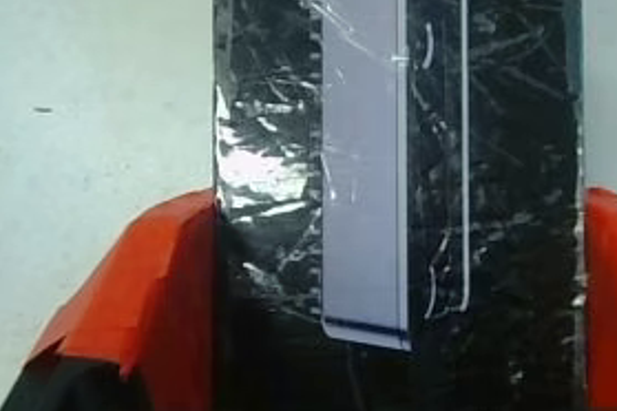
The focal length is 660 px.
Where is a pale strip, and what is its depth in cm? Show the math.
Location: (361, 47)
Edges: (322, 50), (409, 49)
Size in the image = √((409 - 322)² + (50 - 49)²) = 87 px
Real size ≈ 1.4 cm
Distance from the camera = focal length × real size / size in the image = 660 × 1.4 / 87 = 10.6 cm
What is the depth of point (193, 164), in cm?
14.4
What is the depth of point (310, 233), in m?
0.110
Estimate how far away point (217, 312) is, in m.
0.111
